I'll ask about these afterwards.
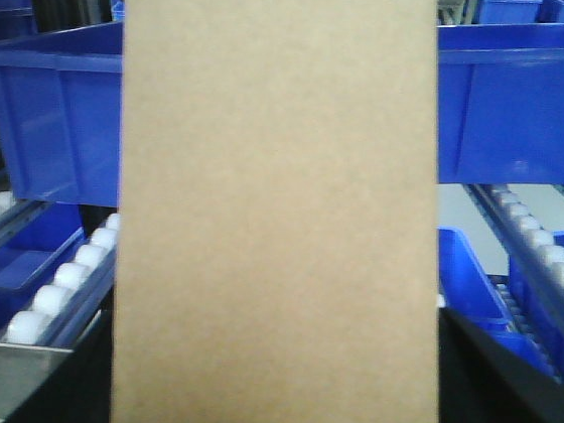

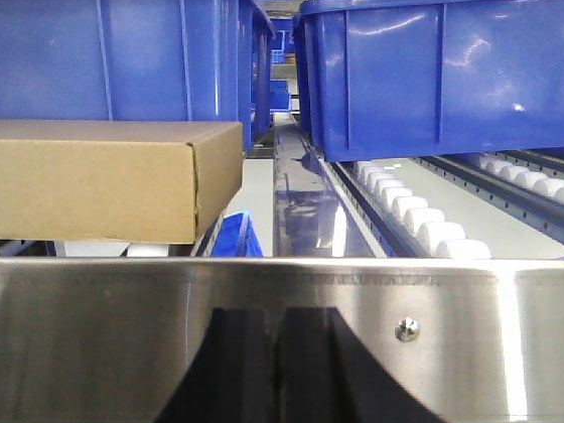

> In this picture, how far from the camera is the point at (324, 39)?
52.2 cm
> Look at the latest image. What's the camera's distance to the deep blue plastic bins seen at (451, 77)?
53.5 cm
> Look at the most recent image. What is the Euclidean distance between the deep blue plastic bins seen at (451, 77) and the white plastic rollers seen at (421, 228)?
25.6 cm
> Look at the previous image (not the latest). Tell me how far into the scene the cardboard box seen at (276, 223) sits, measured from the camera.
7.7 cm
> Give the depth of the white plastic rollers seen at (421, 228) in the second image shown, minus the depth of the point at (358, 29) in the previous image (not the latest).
27.1 cm
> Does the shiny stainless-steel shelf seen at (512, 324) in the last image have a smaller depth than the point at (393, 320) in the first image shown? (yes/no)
No
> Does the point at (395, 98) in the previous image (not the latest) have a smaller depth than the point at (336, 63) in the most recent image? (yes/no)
Yes
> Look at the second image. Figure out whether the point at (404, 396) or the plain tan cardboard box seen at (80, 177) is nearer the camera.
The point at (404, 396)
